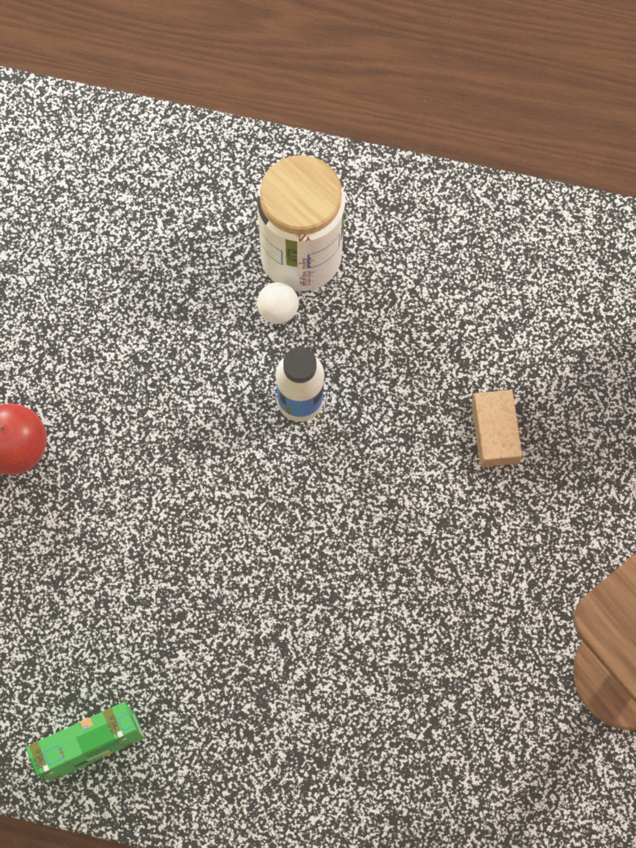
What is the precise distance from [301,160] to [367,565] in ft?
1.23

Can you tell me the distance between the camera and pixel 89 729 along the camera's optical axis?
120.7 cm

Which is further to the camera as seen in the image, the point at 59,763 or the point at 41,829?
the point at 41,829

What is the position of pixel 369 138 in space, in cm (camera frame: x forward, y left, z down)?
(222.1, -8.0, -44.2)

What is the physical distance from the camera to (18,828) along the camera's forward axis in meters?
1.91

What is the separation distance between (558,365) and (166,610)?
44.2 cm

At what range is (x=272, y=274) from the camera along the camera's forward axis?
139.2 cm

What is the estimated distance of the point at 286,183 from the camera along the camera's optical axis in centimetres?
128.8

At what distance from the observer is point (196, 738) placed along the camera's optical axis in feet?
4.20

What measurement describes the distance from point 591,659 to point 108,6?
1.45 meters

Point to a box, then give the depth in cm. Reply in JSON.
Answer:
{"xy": [496, 428], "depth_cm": 134.3}

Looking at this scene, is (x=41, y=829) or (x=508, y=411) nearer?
(x=508, y=411)

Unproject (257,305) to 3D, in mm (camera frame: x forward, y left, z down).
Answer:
(1380, 58, -114)

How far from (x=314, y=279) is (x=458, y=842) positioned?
53.6 cm

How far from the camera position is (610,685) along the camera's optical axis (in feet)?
4.23

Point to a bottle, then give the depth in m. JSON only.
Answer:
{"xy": [300, 384], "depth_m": 1.288}

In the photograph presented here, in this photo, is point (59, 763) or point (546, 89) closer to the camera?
point (59, 763)

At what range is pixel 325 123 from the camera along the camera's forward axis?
7.310 feet

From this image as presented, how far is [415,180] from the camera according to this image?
1.45 meters
